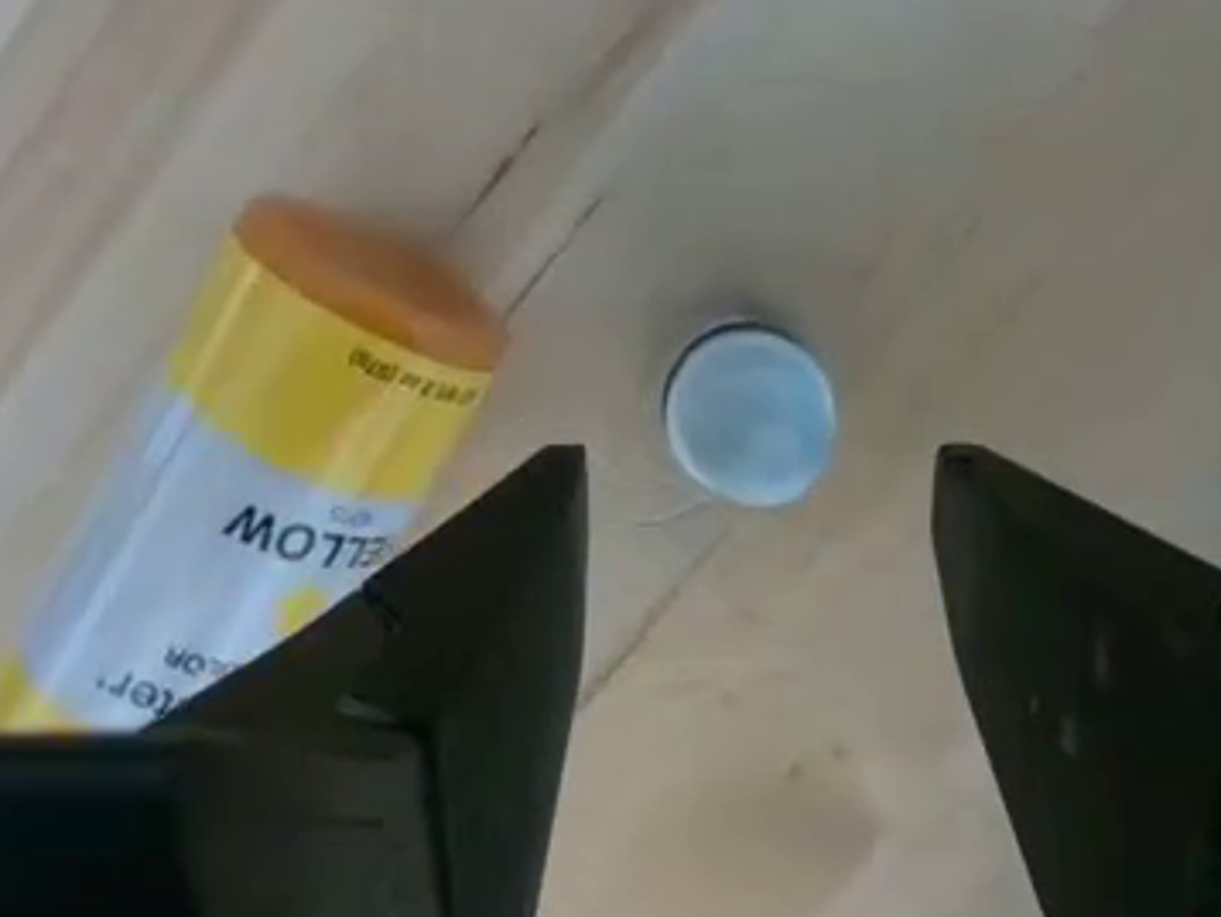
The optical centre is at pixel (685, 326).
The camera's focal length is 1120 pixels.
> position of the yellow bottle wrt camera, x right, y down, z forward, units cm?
-4.4, 2.0, 11.7
